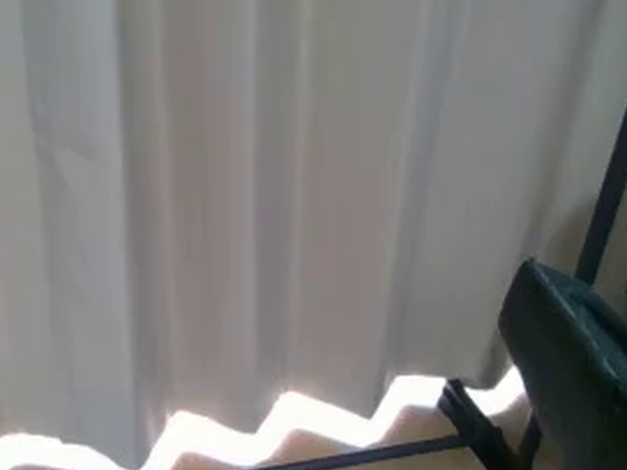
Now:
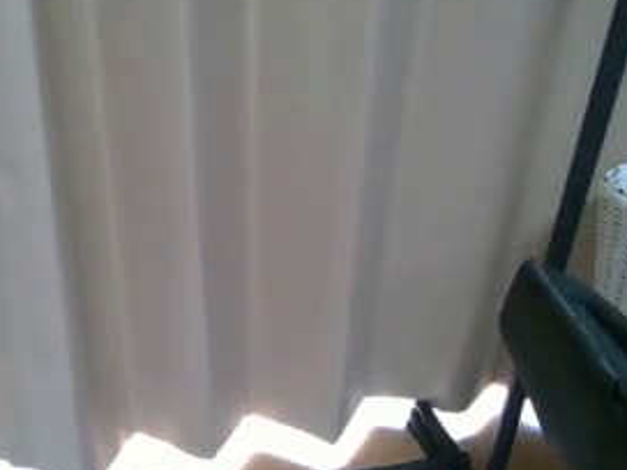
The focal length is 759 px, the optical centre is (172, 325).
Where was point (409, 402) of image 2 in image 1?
[440, 380]
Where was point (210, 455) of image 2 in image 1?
[252, 431]
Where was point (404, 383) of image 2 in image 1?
[436, 363]
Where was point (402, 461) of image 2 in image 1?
[435, 437]
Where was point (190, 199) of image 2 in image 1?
[245, 180]
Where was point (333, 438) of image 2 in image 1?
[368, 415]
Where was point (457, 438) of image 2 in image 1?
[488, 414]
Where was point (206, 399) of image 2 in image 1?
[249, 379]
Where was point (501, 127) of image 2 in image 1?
[538, 114]
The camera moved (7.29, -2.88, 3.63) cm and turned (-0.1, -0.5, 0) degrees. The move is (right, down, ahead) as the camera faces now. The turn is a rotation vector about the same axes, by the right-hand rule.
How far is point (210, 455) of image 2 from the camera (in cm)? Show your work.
Match in image 1: (252, 431)
Lens distortion: small
With the camera's turn undone = (252, 431) rotated by (0.1, 0.5, 0) degrees = (259, 430)
Disparity in x = 259 - 210 = 49 px
Pixels from centre = 259 - 172 = 87 px
Depth = (focal length · move right - pixels from centre · move ahead) / disparity = (759 · 7.29 - 87 · 3.63) / 49 = (5533.11 - 315.81) / 49 = 5217.3 / 49 = 106.5 cm
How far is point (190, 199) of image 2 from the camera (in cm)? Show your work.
Match in image 1: (245, 180)
Lens distortion: small
With the camera's turn undone = (245, 180) rotated by (0.1, 0.5, 0) degrees = (252, 178)
Disparity in x = 252 - 190 = 62 px
Pixels from centre = 252 - 172 = 80 px
Depth = (focal length · move right - pixels from centre · move ahead) / disparity = (759 · 7.29 - 80 · 3.63) / 62 = (5533.11 - 290.4) / 62 = 5242.71 / 62 = 84.6 cm
